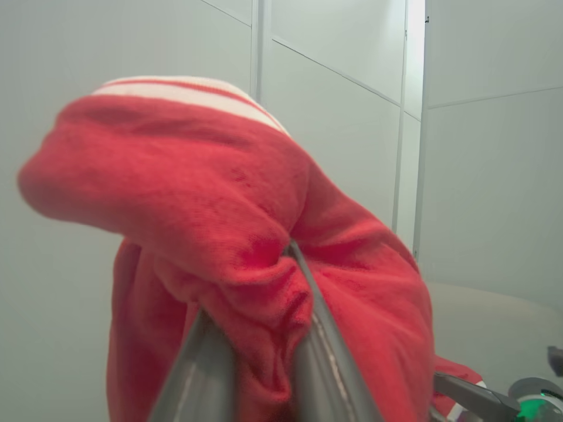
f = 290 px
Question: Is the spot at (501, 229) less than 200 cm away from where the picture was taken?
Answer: yes

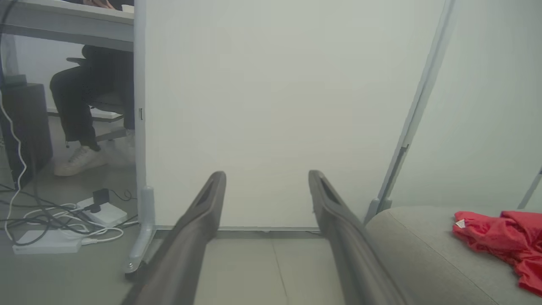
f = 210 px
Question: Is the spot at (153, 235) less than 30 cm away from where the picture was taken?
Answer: no

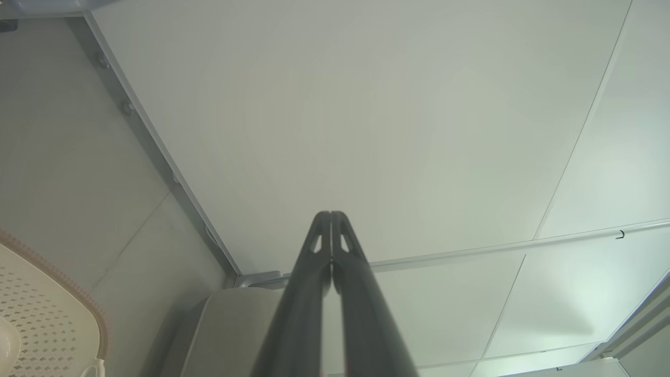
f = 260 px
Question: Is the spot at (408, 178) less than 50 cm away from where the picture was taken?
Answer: no

